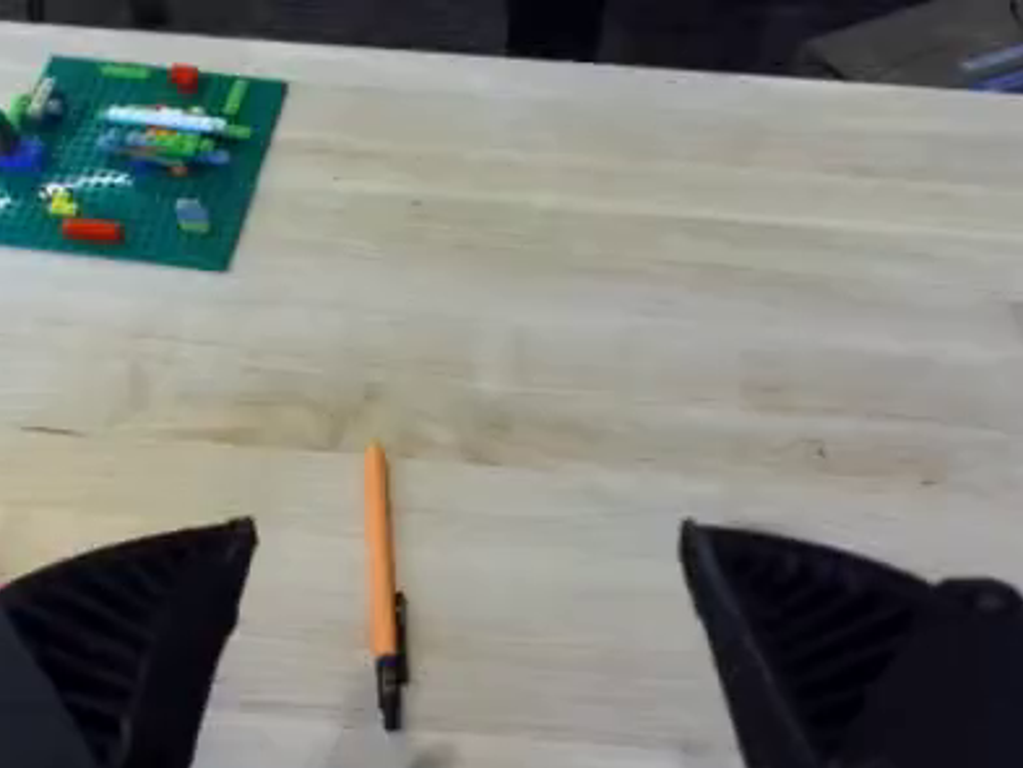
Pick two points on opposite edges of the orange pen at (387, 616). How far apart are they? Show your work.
Physical size ≈ 14.1 cm
Opposite edges: (380, 448), (392, 729)
Size in the image = √((392 - 380)² + (729 - 448)²) = 281 px
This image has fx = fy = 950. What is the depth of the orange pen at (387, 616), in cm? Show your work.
Depth = focal length × physical size / size in the image = 950 × 14.1 / 281 = 47.7 cm
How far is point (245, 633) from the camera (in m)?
0.447
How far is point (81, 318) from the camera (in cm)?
53.4
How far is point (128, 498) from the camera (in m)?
0.480
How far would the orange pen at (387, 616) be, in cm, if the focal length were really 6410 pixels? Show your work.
Depth = focal length × physical size / size in the image = 6410 × 14.1 / 281 = 321.6 cm
